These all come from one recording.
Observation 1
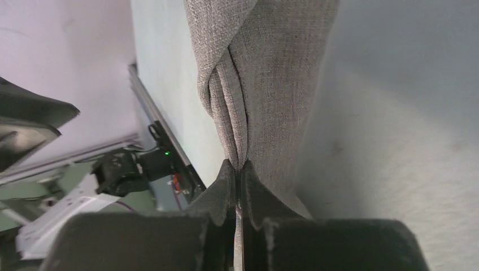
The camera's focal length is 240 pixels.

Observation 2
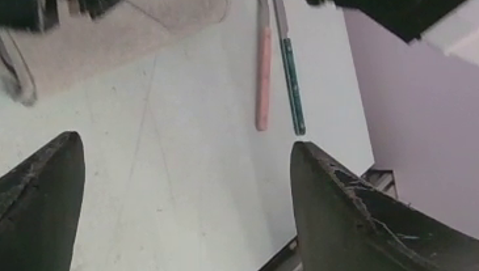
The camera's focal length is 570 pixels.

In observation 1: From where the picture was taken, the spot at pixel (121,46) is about 622 mm away.
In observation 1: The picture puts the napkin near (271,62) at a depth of 140 mm.
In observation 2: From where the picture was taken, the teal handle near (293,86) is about 672 mm away.
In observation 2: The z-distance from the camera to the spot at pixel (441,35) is 265 mm.
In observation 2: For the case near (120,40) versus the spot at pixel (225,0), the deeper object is the spot at pixel (225,0).
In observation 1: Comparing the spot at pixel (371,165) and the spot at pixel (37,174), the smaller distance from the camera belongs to the spot at pixel (371,165).
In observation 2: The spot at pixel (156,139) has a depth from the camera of 484 mm.
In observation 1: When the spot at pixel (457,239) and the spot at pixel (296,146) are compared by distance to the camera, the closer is the spot at pixel (457,239).
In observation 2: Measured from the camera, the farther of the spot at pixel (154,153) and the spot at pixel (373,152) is the spot at pixel (373,152).
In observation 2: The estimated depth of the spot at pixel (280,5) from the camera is 661 mm.
